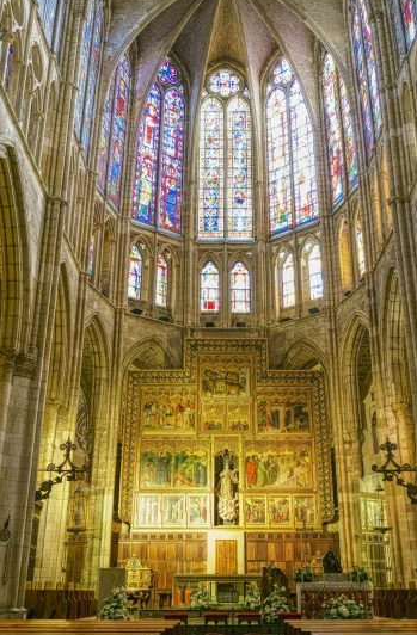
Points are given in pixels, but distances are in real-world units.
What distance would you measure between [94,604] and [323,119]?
23461mm

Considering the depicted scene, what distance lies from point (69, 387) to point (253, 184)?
1612cm

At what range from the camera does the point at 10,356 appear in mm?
16633

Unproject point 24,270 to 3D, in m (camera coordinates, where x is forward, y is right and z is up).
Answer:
(17.38, -4.87, 1.24)

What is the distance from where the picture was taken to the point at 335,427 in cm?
2623

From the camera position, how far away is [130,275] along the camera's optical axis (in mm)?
30268

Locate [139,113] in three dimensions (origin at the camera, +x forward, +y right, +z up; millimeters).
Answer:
(32067, -3363, 9926)

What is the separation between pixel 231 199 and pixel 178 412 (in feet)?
39.2

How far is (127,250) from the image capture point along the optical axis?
29433mm

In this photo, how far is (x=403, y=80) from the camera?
19.9 m

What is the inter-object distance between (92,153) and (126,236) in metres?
4.50

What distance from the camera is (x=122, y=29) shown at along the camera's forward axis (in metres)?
29.8

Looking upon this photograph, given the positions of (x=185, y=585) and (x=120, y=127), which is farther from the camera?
(x=120, y=127)

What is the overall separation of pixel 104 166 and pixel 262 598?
61.6 feet

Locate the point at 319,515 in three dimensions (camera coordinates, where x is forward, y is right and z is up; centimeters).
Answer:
(2549, 445, -792)

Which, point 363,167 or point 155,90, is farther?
point 155,90

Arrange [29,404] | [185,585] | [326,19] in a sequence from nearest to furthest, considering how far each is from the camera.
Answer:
[29,404]
[185,585]
[326,19]

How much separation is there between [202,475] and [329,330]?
816 centimetres

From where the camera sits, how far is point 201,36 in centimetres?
3427

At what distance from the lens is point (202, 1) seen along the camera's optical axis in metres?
33.1

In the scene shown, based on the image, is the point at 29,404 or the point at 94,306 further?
the point at 94,306

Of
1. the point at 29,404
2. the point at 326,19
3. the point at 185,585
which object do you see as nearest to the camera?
the point at 29,404

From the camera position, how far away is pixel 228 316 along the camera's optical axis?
101 ft
